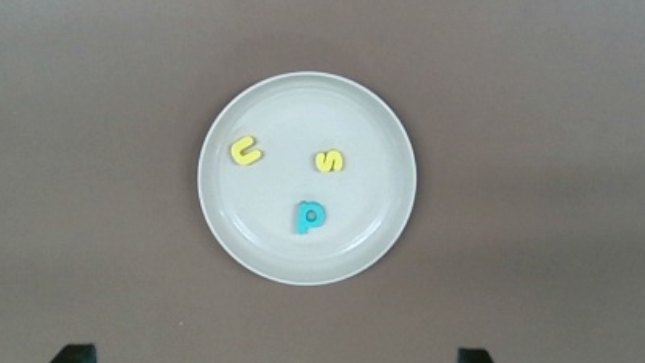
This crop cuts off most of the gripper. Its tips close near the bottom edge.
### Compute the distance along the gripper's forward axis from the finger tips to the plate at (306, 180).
40.7 centimeters

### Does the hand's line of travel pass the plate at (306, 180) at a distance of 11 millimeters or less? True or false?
false

